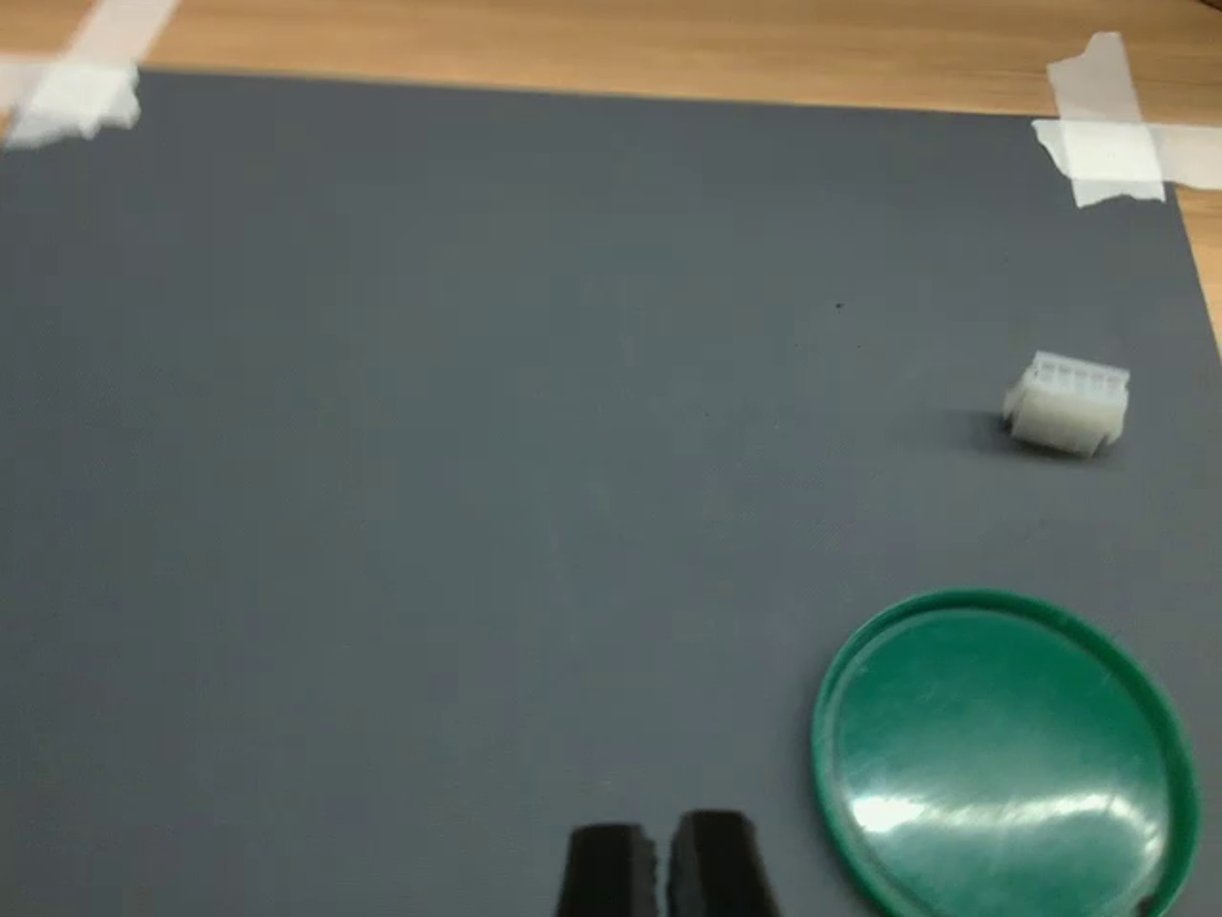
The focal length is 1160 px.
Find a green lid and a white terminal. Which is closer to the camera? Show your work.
Green lid: at (1003, 765), depth ≈ 27.2 cm
White terminal: at (1066, 405), depth ≈ 31.4 cm
Compare the depths: 27.2 < 31.4
Closer to the camera: green lid
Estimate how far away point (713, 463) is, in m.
0.327
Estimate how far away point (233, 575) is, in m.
0.304
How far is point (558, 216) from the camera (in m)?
0.388
